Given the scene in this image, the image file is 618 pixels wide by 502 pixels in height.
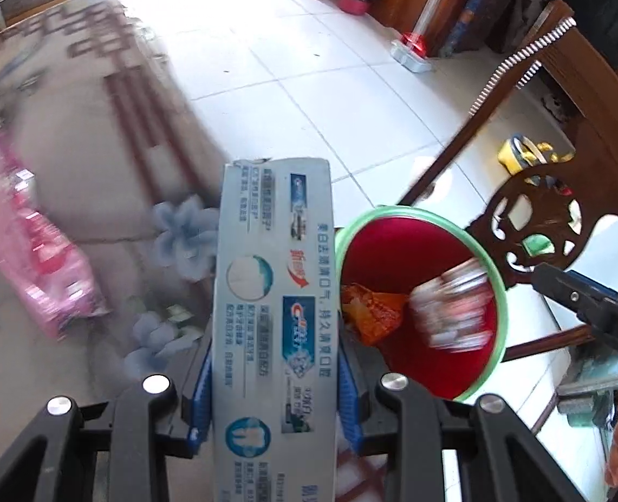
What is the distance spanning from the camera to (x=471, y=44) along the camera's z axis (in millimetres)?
2009

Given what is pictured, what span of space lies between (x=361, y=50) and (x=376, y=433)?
80.80 inches

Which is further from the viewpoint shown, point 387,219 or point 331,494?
point 387,219

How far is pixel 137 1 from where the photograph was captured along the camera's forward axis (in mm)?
1519

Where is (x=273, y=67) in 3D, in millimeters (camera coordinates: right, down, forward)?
(-159, -891, 1445)

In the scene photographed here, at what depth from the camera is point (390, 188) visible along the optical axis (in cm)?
130.6

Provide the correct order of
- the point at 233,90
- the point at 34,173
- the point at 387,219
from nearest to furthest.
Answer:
the point at 34,173 < the point at 387,219 < the point at 233,90

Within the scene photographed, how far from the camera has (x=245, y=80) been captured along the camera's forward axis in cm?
136.6

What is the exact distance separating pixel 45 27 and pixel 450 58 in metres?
2.45

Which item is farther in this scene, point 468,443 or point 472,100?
point 472,100

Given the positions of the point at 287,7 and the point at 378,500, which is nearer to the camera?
the point at 378,500

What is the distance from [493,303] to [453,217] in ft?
3.49

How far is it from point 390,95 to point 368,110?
227mm

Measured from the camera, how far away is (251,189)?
102 millimetres

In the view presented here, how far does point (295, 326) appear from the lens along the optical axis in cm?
9.4

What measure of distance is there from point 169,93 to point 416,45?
6.255ft

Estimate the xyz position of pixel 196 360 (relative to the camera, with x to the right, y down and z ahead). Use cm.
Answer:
(-3.2, 3.2, 8.8)

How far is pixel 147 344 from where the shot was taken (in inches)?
7.57

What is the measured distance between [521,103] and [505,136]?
70.1 cm

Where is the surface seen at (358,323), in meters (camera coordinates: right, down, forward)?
(0.076, 0.111, 0.498)

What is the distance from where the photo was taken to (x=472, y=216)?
1.39 m

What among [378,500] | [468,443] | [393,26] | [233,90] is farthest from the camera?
[393,26]

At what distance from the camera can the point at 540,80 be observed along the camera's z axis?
245.3cm
